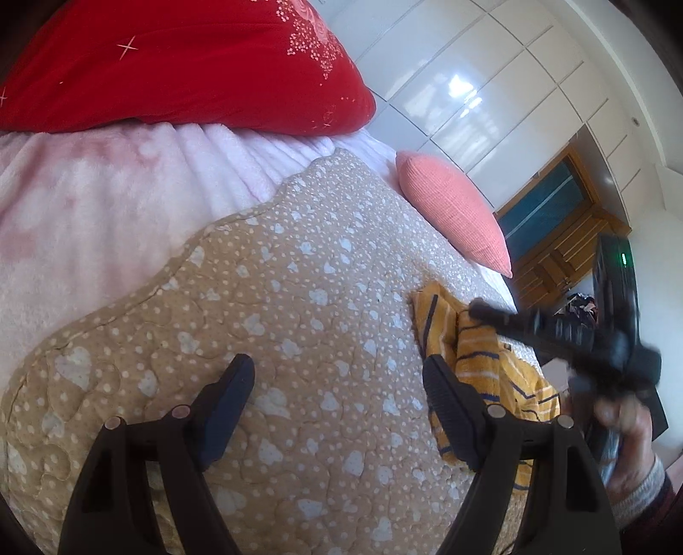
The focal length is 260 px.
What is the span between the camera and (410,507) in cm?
11.3

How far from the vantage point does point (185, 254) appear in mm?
135

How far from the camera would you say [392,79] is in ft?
5.128

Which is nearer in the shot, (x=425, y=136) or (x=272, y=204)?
(x=272, y=204)

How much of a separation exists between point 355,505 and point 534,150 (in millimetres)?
2439

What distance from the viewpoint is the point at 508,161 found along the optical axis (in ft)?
5.486

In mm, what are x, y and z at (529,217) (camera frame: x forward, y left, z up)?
(2584, -2307, 757)

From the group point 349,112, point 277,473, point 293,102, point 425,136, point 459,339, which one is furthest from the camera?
point 425,136

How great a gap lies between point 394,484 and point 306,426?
0.232ft

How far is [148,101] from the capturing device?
151 mm

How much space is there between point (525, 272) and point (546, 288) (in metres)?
0.460

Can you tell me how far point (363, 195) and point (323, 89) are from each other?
0.181m

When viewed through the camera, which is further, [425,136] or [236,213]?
[425,136]

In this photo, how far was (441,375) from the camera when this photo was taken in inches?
3.73

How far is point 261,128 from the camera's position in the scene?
30.7 cm

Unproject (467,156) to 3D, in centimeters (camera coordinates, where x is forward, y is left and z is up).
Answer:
(175.8, -99.1, 96.0)

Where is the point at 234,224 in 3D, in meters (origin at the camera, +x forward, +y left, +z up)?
(0.178, 0.078, 0.039)

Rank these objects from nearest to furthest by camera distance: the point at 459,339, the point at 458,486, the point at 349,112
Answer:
the point at 458,486 < the point at 459,339 < the point at 349,112

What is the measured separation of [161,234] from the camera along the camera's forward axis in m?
0.137

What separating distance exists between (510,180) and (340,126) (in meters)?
1.971

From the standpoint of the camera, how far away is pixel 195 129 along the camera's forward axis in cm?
22.3

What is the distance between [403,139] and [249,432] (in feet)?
6.938

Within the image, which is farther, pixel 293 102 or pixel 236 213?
pixel 293 102
